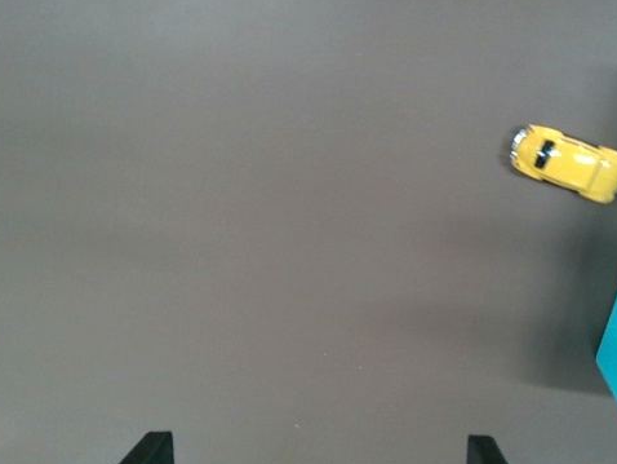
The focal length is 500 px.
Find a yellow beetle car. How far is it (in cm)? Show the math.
Pixel: (549, 155)
Edges: (560, 185), (577, 138)
Apparent span = √((577 − 560)² + (185 − 138)²) = 50 px
True span ≈ 4.3 cm
Distance = focal length × true span / apparent span = 500 × 4.3 / 50 = 43.0 cm
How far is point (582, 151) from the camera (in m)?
0.447
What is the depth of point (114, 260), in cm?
53.0
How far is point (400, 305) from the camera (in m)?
0.533
